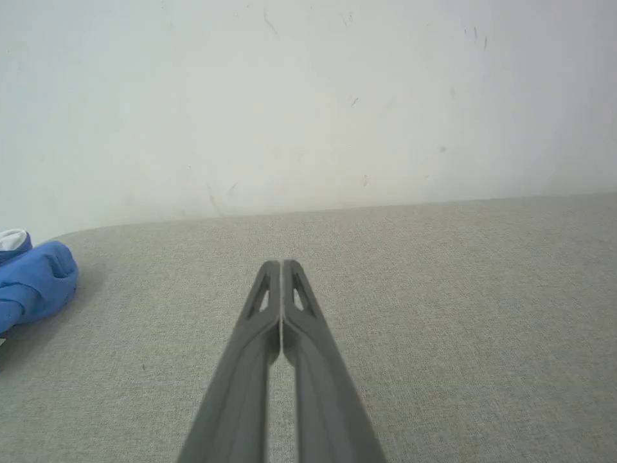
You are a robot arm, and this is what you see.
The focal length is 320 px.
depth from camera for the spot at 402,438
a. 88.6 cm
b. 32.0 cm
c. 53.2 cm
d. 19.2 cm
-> d. 19.2 cm
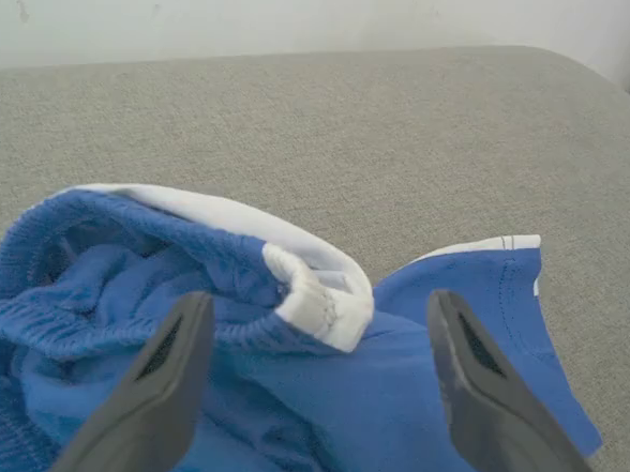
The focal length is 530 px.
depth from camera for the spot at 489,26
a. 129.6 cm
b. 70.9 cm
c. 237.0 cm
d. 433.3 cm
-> b. 70.9 cm
